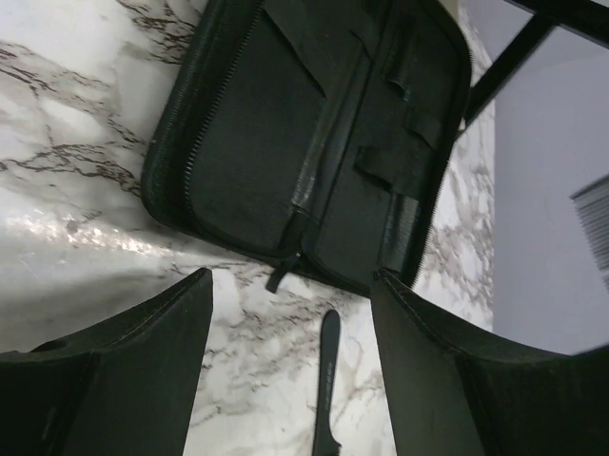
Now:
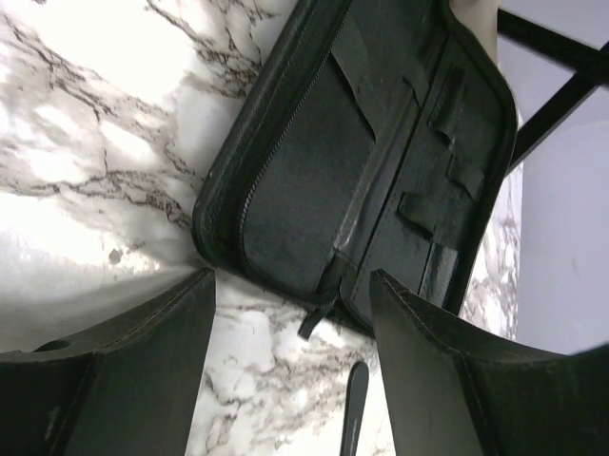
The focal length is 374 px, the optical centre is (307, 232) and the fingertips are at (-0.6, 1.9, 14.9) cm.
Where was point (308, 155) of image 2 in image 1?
[254, 115]
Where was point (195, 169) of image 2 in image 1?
[144, 138]
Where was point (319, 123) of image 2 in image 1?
[262, 82]
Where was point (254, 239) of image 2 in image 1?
[206, 201]
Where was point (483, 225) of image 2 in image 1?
[442, 172]
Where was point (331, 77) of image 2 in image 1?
[269, 35]
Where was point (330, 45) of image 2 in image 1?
[261, 1]
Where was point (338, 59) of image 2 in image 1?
[273, 16]
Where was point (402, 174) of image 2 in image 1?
[358, 128]
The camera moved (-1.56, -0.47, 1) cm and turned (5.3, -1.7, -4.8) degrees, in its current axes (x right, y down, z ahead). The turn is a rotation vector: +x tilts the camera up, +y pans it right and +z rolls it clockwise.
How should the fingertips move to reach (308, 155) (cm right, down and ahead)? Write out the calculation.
Match in image 1: (254, 115)
Lens distortion: small
Corrected for the turn = (254, 115) rotated by (-5.3, 1.7, 4.8) degrees = (275, 149)
Shift in x = 275 - 308 = -33 px
Pixels from centre = 275 - 307 = -32 px
Depth = (focal length × move right - pixels from centre × move ahead) / shift = (374 × (-1.56) - (-32) × 1) / (-33) = (-583.44 - (-32)) / (-33) = -551.44 / (-33) = 16.7 cm
Right of the camera = (x - centre x) × depth / focal length = (308 - 307) × 16.7 / 374 = 0.0 cm
Down from the camera = (y - centre y) × depth / focal length = (155 - 232) × 16.7 / 374 = -3.4 cm
Offset = (right, down, depth) - fingertips = (0.0, -3.4, 16.7) - (-0.6, 1.9, 14.9) = (0.6, -5.3, 1.8) cm
If I closed now, would that point be between the fingertips? no
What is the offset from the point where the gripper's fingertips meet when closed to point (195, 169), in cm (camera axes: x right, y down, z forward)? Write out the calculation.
Match in image 1: (144, 138)
Lens distortion: small
Corrected for the turn = (144, 138) rotated by (-5.3, 1.7, 4.8) degrees = (167, 163)
Shift in x = 167 - 195 = -28 px
Pixels from centre = 167 - 307 = -140 px
Depth = (focal length × move right - pixels from centre × move ahead) / shift = (374 × (-1.56) - (-140) × 1) / (-28) = (-583.44 - (-140)) / (-28) = -443.44 / (-28) = 15.8 cm
Right of the camera = (x - centre x) × depth / focal length = (195 - 307) × 15.8 / 374 = -4.7 cm
Down from the camera = (y - centre y) × depth / focal length = (169 - 232) × 15.8 / 374 = -2.7 cm
Offset = (right, down, depth) - fingertips = (-4.7, -2.7, 15.8) - (-0.6, 1.9, 14.9) = (-4.1, -4.6, 0.9) cm
If I closed now, would that point be between the fingertips? no
